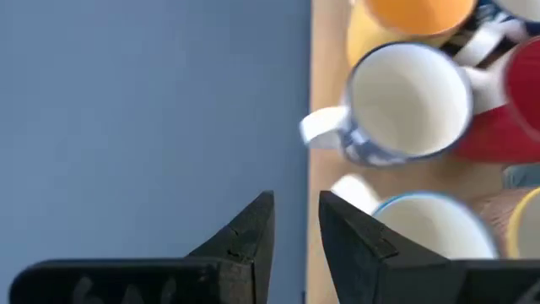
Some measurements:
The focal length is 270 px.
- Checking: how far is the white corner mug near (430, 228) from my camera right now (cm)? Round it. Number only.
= 19
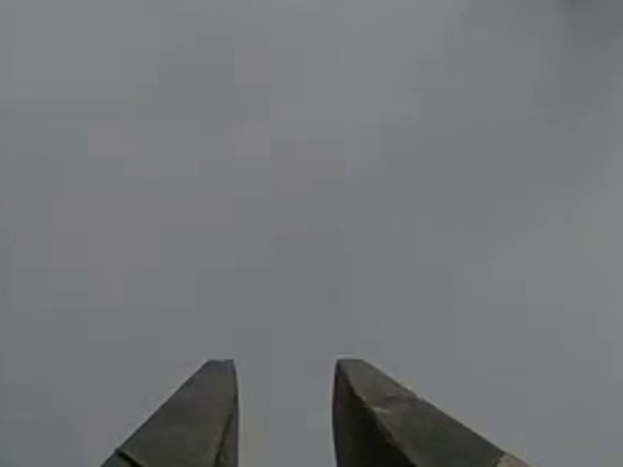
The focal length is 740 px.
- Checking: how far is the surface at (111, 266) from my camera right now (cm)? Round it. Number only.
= 31
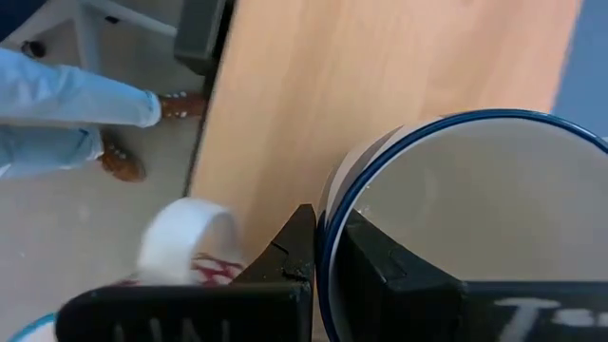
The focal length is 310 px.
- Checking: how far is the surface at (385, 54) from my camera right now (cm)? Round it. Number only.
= 19
